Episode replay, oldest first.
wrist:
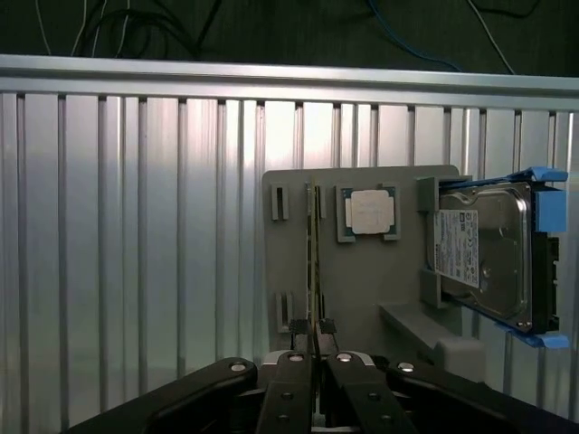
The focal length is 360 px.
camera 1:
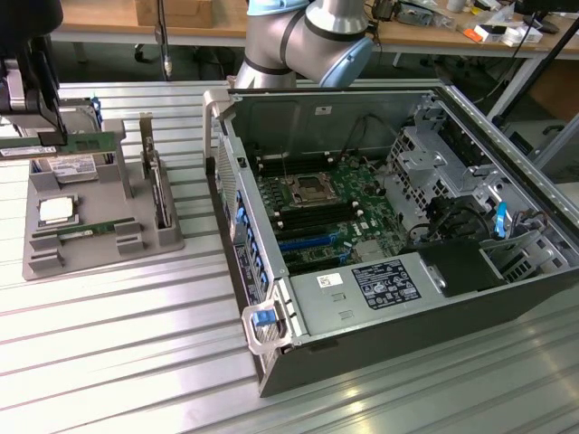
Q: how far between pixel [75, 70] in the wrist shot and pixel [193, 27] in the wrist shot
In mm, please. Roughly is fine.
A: 974
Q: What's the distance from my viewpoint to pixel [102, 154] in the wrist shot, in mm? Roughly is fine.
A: 361
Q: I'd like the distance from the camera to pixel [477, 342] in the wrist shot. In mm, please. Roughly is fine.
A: 241
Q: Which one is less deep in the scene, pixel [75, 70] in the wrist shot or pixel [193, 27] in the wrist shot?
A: pixel [75, 70] in the wrist shot
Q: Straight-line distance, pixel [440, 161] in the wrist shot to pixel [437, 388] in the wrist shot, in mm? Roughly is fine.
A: 332
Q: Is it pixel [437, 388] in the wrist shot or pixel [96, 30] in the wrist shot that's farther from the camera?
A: pixel [96, 30] in the wrist shot
